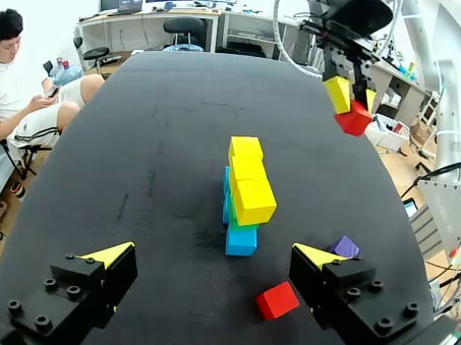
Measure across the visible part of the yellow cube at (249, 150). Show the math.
True size ≈ 3.4 cm
Endpoints: (229, 150), (261, 150)
Apparent size = 261 - 229 = 32 px
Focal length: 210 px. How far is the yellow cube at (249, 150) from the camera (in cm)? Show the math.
Depth = focal length × true size / apparent size = 210 × 3.4 / 32 = 22.3 cm
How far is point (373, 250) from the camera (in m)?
0.234
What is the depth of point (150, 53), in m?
0.668
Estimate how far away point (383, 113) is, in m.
1.748
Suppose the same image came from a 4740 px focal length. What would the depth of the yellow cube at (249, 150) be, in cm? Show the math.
Depth = focal length × true size / apparent size = 4740 × 3.4 / 32 = 503.6 cm
